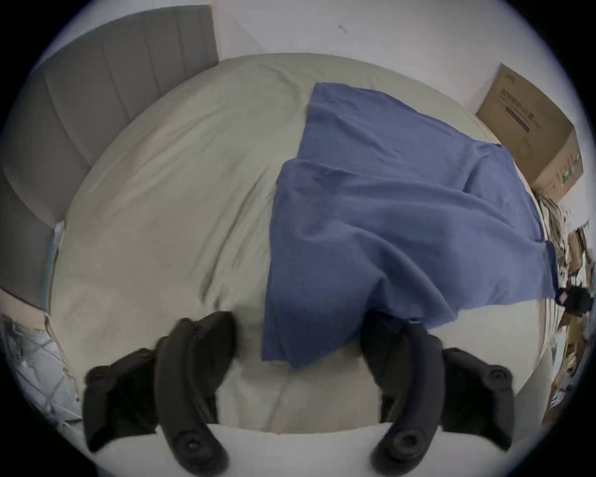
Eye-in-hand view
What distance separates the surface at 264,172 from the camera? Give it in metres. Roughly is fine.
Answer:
0.14 m
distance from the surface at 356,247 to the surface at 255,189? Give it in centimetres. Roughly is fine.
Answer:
10 cm
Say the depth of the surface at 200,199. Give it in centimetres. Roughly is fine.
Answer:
13 cm
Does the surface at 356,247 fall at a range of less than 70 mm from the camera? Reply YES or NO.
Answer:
NO
